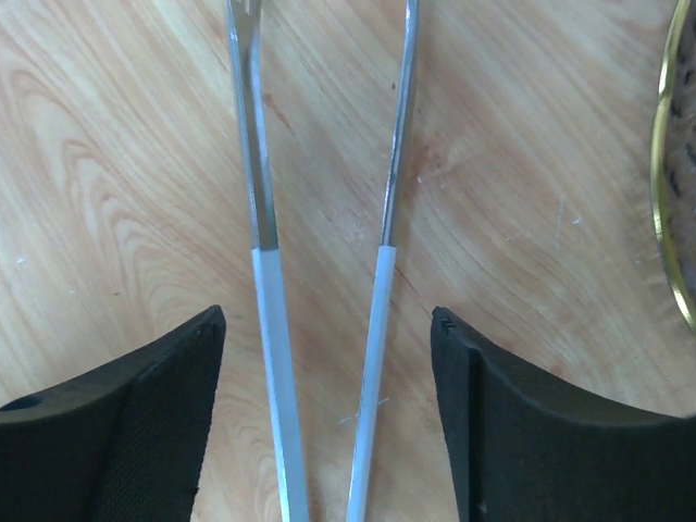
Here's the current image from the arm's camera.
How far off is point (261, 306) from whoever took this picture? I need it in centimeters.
I'd say 18.5 centimeters.
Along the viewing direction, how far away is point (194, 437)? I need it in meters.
Depth: 0.118 meters.
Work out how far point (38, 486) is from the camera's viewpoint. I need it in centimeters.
6.0 centimeters.
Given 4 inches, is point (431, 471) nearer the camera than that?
No.
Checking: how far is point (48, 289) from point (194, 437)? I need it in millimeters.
Roughly 130 millimeters.
